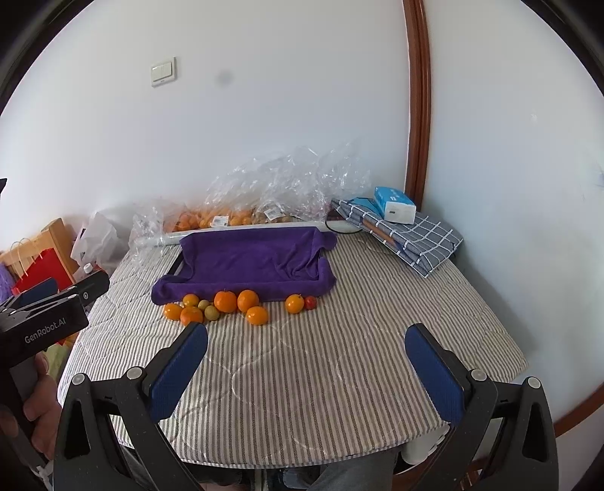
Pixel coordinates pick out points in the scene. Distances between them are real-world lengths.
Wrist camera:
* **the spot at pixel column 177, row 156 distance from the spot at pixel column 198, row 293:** 18.6 in
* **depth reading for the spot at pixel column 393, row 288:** 17.4 in
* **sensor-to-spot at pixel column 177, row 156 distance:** 23.5 in
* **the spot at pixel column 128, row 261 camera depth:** 21.0 in
